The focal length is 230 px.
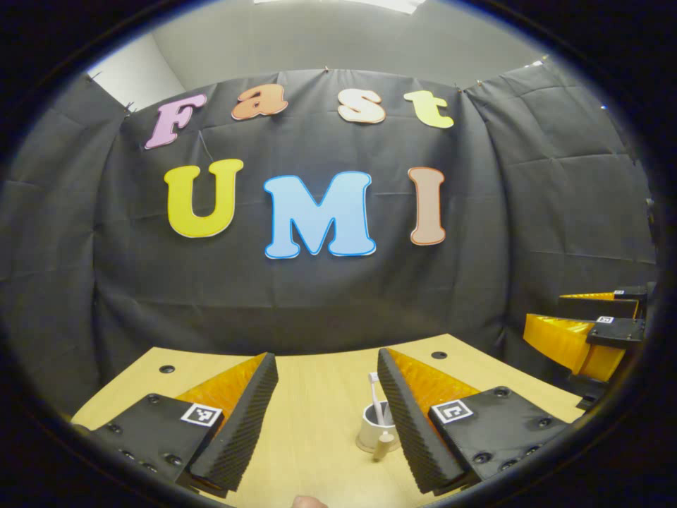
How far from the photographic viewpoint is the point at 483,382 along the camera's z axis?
1.176ft

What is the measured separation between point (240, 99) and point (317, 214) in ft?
1.922

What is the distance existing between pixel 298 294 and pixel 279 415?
0.401m

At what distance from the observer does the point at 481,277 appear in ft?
2.224

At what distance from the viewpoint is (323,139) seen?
0.631 m

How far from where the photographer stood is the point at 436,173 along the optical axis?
2.218 ft

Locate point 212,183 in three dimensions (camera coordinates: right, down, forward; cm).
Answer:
(-39.3, -25.6, 60.2)

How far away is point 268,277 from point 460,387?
2.088 feet

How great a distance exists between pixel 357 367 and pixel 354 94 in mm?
1030

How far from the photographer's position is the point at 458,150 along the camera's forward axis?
0.673 m

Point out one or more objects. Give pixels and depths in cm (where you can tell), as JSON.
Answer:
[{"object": "white cup", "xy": [371, 432]}, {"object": "wooden desktop", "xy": [312, 403], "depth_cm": 41.7}, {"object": "white toothbrush", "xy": [376, 404]}]

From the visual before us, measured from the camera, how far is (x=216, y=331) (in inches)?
25.07

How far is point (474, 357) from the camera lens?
1.601ft

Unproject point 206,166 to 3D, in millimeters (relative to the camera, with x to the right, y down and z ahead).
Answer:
(-420, -326, 591)

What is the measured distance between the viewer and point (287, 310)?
666mm
